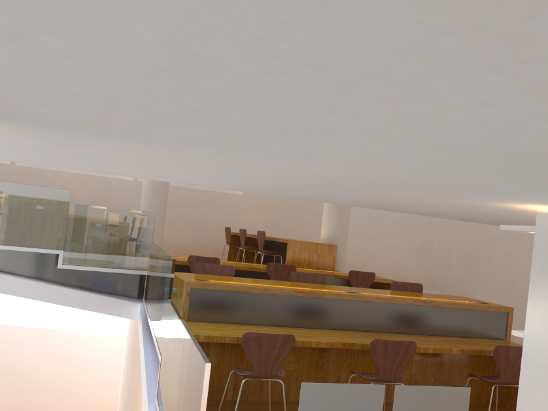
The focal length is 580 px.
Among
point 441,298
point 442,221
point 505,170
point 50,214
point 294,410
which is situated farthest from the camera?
point 442,221

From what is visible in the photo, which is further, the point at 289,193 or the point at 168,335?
the point at 168,335

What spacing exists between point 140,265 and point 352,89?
23.3 feet

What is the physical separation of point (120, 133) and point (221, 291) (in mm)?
3491

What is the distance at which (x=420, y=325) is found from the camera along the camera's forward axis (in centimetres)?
525

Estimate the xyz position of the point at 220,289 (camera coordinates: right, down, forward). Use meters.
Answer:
(-0.43, 0.68, 4.61)

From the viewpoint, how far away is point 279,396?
4.73 m

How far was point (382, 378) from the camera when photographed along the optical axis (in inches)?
167

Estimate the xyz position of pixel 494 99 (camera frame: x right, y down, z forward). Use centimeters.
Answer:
(24, -12, 66)

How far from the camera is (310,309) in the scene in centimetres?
489

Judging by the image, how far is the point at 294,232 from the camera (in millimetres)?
12159

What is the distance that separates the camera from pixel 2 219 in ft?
22.4

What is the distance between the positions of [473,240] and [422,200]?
668 centimetres

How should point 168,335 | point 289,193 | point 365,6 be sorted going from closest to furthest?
point 365,6 → point 289,193 → point 168,335

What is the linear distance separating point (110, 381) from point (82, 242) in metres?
4.75

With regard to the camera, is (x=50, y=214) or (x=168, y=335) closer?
(x=168, y=335)

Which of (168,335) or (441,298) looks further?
(441,298)

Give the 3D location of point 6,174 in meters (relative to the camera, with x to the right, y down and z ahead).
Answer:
(-4.82, -0.57, 10.30)

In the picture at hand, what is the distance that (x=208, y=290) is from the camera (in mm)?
4593

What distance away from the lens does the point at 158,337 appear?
4881mm

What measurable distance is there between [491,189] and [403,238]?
8.76m

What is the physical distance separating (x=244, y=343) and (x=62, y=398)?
321 inches

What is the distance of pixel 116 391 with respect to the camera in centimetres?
1090
